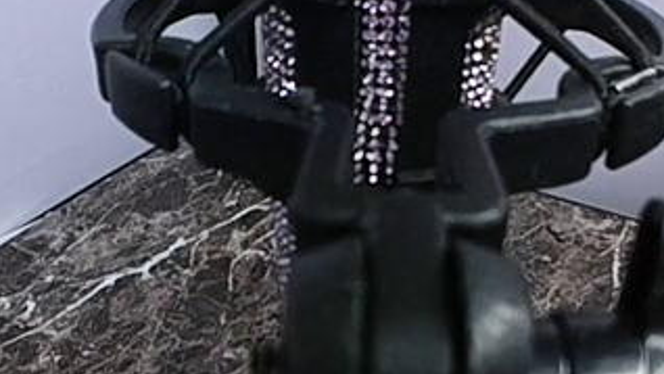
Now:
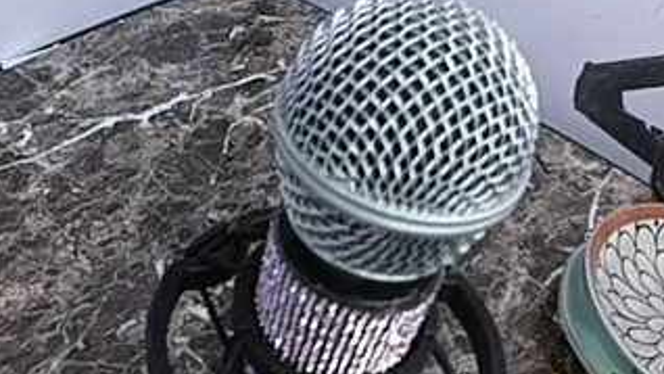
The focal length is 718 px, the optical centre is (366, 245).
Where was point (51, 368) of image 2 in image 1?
out of view
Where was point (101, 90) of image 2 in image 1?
[98, 250]
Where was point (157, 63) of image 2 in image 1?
[150, 214]
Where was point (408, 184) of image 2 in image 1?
moved
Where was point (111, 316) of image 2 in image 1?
out of view
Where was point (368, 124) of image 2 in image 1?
moved
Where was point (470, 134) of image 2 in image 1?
moved
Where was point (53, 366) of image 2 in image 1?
out of view
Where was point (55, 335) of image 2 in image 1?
out of view
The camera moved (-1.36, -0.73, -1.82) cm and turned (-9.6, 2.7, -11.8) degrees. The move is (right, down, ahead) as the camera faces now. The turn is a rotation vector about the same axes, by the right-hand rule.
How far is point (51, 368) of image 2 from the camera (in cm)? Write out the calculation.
Match in image 1: out of view, so can't triangulate
Estimated depth ≈ 37.8 cm
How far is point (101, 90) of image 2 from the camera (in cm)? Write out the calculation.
Match in image 1: (98, 250)
Lens distortion: too large to triangulate
Estimated depth ≈ 57.4 cm
